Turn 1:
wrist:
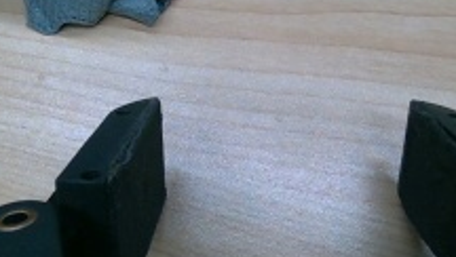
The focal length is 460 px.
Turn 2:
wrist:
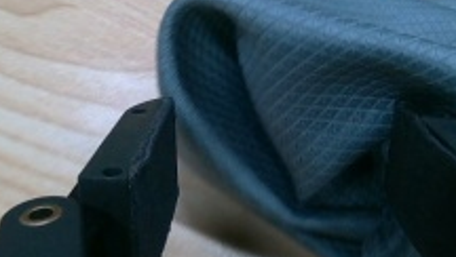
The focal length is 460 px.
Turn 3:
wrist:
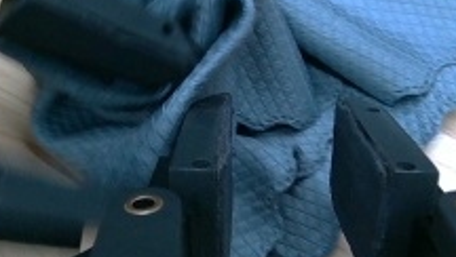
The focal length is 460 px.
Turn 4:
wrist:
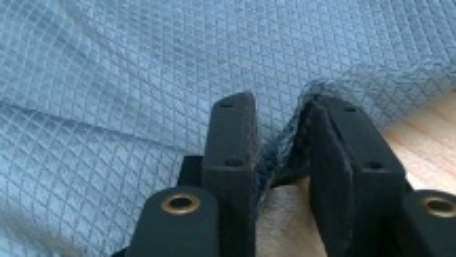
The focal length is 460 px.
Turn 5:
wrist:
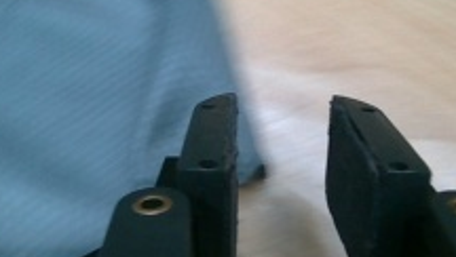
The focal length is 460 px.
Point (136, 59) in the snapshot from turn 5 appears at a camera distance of 143 mm.
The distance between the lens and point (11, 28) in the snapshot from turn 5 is 151 mm.
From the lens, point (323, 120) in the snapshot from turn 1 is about 116 mm away.
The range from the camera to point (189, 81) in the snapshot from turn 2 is 104 mm.
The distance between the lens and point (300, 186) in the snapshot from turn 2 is 102 mm.
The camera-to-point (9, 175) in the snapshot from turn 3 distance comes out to 88 mm.
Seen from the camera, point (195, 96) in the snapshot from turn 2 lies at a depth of 105 mm.
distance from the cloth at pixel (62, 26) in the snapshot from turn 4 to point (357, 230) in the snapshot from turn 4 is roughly 87 mm
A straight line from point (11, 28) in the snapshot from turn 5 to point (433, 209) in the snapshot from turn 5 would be 138 mm long.
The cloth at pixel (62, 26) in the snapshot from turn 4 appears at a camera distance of 116 mm.
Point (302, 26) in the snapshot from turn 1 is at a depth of 130 mm.
